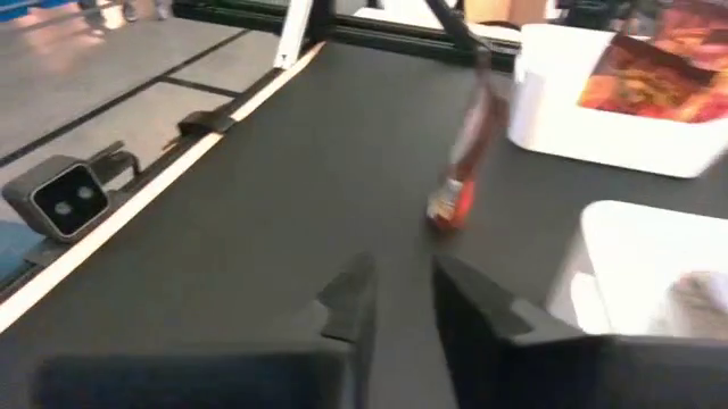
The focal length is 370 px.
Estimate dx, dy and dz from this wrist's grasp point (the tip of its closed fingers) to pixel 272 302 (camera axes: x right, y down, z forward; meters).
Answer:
(-0.071, 0.045, 0.130)

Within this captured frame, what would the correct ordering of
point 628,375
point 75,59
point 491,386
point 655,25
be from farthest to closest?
point 75,59 → point 655,25 → point 491,386 → point 628,375

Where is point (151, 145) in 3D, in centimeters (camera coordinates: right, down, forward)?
(-101.1, -28.5, 172.8)

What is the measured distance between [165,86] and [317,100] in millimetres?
2147

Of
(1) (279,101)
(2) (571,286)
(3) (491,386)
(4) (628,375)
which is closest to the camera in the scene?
(4) (628,375)

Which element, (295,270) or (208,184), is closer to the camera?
(295,270)

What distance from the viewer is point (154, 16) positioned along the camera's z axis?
3016 millimetres

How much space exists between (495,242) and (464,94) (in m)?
0.241

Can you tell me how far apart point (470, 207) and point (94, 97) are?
245.4cm

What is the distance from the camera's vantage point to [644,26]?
11.47 inches

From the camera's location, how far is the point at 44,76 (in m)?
2.206

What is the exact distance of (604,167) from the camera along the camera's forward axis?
361 millimetres

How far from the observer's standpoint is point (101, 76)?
223.7cm

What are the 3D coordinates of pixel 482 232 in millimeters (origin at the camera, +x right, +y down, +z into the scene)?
(94, 21, 292)

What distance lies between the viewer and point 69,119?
186.8 cm

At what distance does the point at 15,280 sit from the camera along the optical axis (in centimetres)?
24.5

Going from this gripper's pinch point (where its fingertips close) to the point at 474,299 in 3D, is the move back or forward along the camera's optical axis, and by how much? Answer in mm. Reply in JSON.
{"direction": "back", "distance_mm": 35}

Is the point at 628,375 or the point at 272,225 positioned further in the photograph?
the point at 272,225

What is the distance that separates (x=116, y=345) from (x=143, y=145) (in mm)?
1798

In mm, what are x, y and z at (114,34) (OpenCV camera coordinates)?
(-1883, -1288, 2723)

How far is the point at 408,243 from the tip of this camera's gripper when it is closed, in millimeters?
174

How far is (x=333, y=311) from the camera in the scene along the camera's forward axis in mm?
69

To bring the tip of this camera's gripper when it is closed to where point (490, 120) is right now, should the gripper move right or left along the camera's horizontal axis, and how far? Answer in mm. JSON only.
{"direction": "right", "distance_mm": 71}

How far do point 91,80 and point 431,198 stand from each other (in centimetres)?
265.2

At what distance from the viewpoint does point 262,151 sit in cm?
36.1

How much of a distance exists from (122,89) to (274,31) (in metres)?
2.036

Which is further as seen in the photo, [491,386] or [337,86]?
[337,86]
